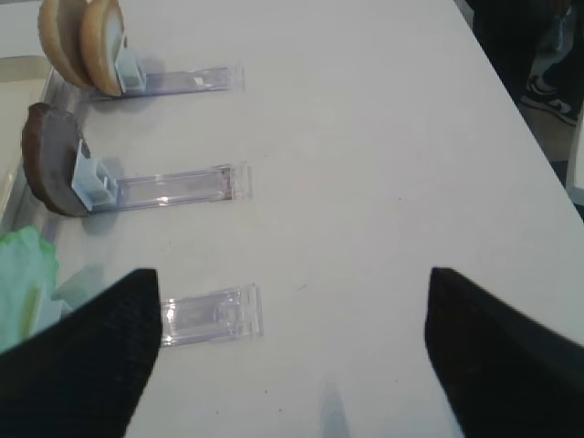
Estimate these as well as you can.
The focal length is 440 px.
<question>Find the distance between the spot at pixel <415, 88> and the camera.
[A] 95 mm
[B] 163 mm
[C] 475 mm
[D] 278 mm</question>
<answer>C</answer>
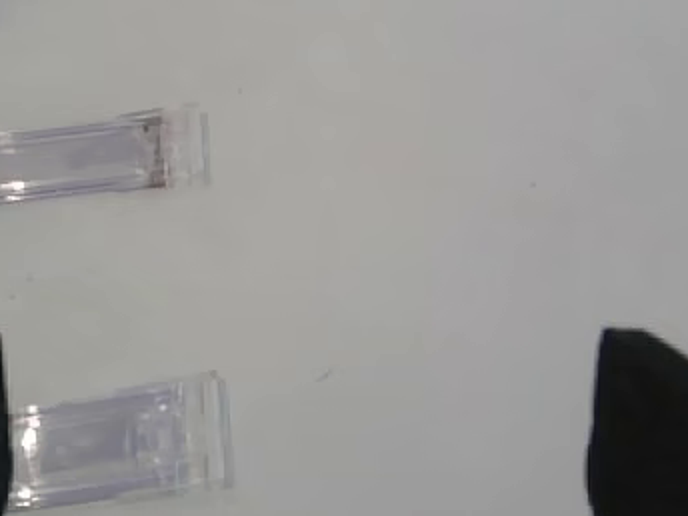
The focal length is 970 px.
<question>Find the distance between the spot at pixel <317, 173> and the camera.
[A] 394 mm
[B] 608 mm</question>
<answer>A</answer>
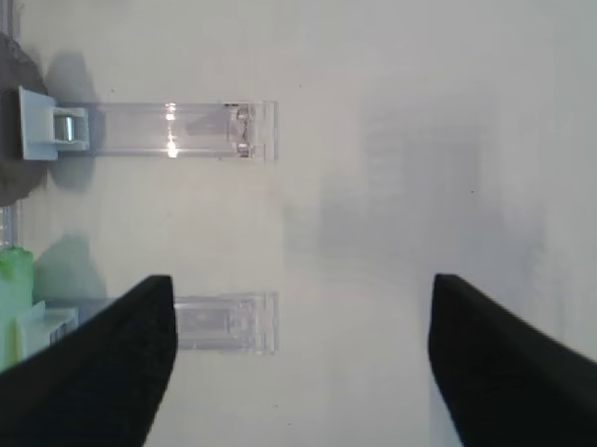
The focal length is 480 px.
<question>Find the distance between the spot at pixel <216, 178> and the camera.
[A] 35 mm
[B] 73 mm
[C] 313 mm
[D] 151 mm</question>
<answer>C</answer>
